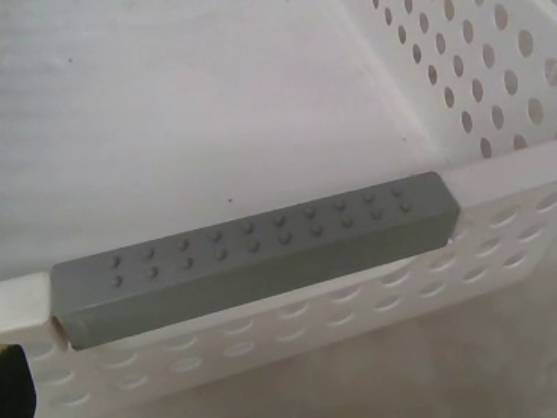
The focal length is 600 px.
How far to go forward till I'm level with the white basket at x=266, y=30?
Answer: 8.9 inches
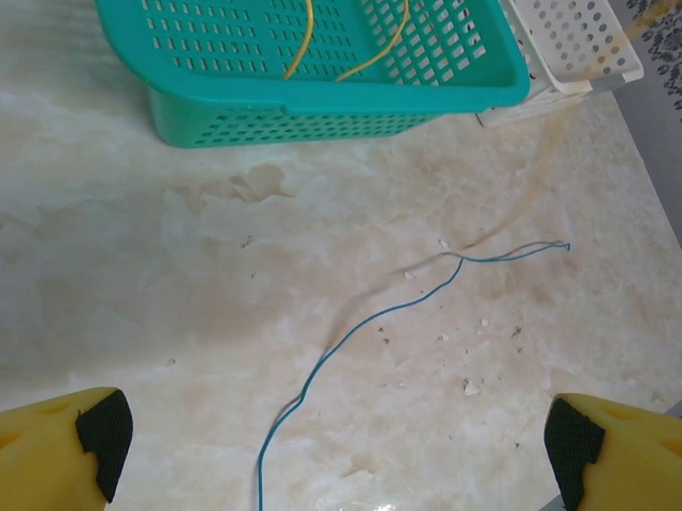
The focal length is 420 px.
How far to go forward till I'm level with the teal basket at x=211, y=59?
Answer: 9.8 inches
